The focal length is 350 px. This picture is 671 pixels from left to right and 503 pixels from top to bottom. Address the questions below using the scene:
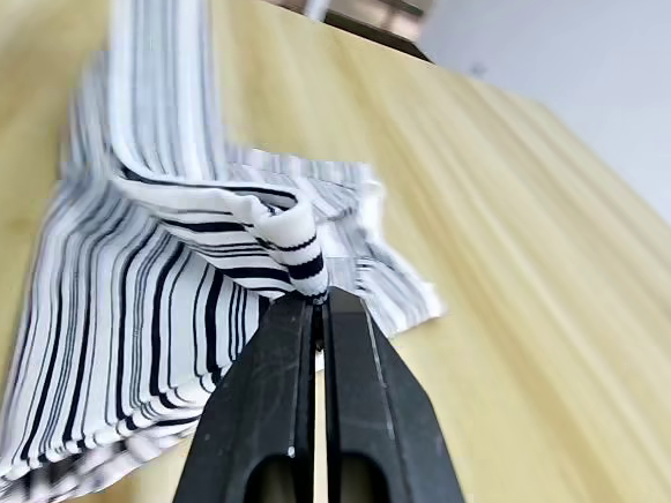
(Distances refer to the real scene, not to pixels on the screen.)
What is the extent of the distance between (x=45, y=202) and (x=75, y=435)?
0.151 metres

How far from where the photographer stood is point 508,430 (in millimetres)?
245

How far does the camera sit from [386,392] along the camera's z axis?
2.39 inches

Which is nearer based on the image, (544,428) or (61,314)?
(61,314)

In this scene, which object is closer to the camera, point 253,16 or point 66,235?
point 66,235

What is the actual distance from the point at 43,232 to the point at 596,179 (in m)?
0.904

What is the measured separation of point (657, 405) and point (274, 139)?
0.460 meters

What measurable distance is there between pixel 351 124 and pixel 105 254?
0.360 metres

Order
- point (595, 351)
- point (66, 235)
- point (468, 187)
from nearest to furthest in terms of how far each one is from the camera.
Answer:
1. point (66, 235)
2. point (595, 351)
3. point (468, 187)

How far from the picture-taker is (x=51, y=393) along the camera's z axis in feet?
0.482

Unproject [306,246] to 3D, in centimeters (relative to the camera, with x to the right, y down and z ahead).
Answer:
(-0.7, -0.1, 8.4)

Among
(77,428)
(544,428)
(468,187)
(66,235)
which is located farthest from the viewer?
(468,187)

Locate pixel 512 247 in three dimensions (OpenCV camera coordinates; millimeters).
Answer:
(209, -4, 425)

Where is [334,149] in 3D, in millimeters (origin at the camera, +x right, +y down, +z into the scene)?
(-2, -117, 412)

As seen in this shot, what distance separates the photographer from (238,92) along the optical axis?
41.2 cm

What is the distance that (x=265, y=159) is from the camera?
1.075ft

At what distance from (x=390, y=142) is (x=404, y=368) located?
0.454m

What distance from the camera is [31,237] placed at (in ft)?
0.650

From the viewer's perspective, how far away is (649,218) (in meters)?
0.722

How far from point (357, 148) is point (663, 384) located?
415mm

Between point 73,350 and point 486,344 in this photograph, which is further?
point 486,344

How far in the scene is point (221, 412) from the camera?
58 millimetres

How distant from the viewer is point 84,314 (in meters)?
0.167
